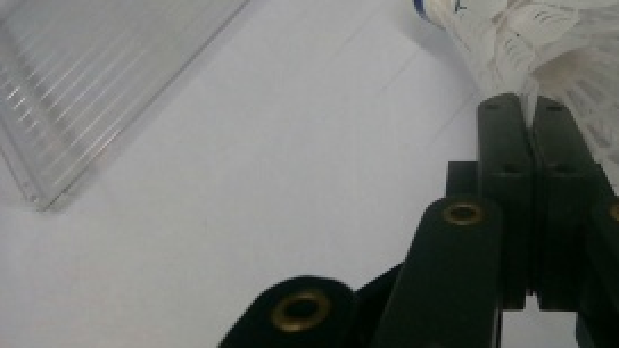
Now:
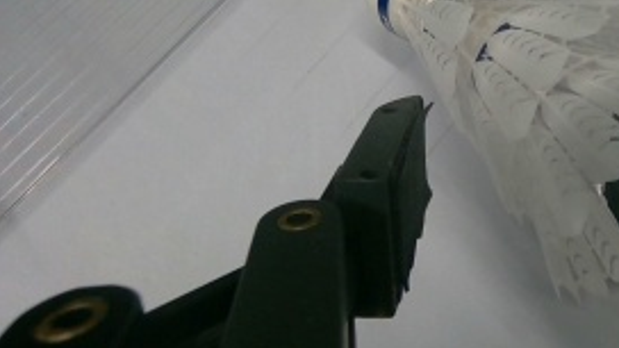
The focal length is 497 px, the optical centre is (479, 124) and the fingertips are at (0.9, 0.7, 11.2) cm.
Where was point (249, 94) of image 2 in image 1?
[294, 62]
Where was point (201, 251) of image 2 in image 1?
[253, 200]
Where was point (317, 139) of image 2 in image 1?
[354, 102]
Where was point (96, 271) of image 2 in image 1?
[165, 216]
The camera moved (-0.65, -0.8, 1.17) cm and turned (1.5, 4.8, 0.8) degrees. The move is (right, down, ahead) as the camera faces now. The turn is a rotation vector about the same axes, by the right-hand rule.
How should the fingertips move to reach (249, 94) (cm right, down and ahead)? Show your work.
In image 1: (294, 62)
Lens distortion: small
With the camera's turn undone = (294, 62) rotated by (-1.5, -4.8, -0.8) degrees = (245, 76)
Disparity in y = 76 - 94 = -18 px
Pixels from centre = 76 - 124 = -48 px
Depth = (focal length * move down - pixels from centre * move ahead) / disparity = (497 * (-0.8) - (-48) * 1.17) / (-18) = (-397.6 - (-56.16)) / (-18) = -341.44 / (-18) = 19.0 cm
Right of the camera = (x - centre x) * depth / focal length = (249 - 479) * 19.0 / 497 = -8.8 cm
Down from the camera = (y - centre y) * depth / focal length = (94 - 124) * 19.0 / 497 = -1.1 cm
From the fingertips = (right, down, depth) - fingertips = (-8.8, -1.1, 19.0) - (0.9, 0.7, 11.2) = (-9.7, -1.8, 7.8) cm
Between the fingers? no
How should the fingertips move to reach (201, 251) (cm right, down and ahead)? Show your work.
In image 1: (253, 200)
Lens distortion: small
With the camera's turn undone = (253, 200) rotated by (-1.5, -4.8, -0.8) degrees = (201, 221)
Disparity in y = 221 - 251 = -30 px
Pixels from centre = 221 - 124 = 97 px
Depth = (focal length * move down - pixels from centre * move ahead) / disparity = (497 * (-0.8) - 97 * 1.17) / (-30) = (-397.6 - 113.49) / (-30) = -511.09 / (-30) = 17.0 cm
Right of the camera = (x - centre x) * depth / focal length = (201 - 479) * 17.0 / 497 = -9.5 cm
Down from the camera = (y - centre y) * depth / focal length = (251 - 124) * 17.0 / 497 = 4.3 cm
From the fingertips = (right, down, depth) - fingertips = (-9.5, 4.3, 17.0) - (0.9, 0.7, 11.2) = (-10.4, 3.6, 5.8) cm
Between the fingers? no
